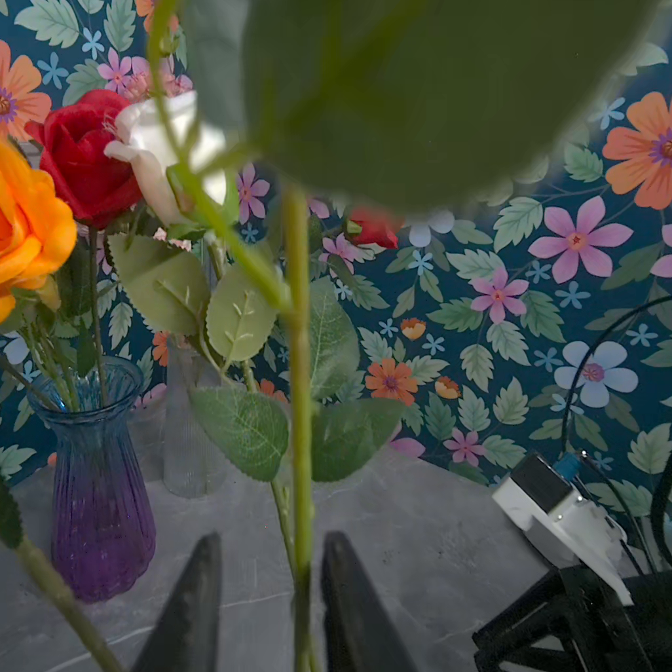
Is the left half of the image free of the blue-purple vase at column 101, row 489?
=> No
Which way should the gripper drift, left or right, to steer clear of the blue-purple vase at column 101, row 489?
=> Right
